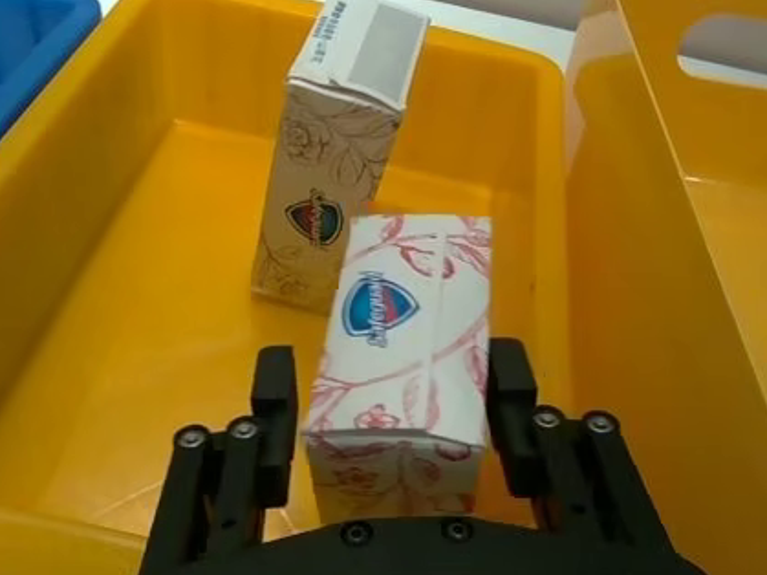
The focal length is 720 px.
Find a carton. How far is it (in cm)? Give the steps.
Position in the image: (401, 356)
Edge pixels: (321, 365), (486, 371)
Size in the image = sqrt((486 - 321)^2 + (371 - 365)^2) = 165 px
Physical size ≈ 3.4 cm
Distance = focal length * physical size / size in the image = 720 * 3.4 / 165 = 14.8 cm
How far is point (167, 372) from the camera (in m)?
0.253
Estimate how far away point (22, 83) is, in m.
0.241
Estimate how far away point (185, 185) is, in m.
0.313
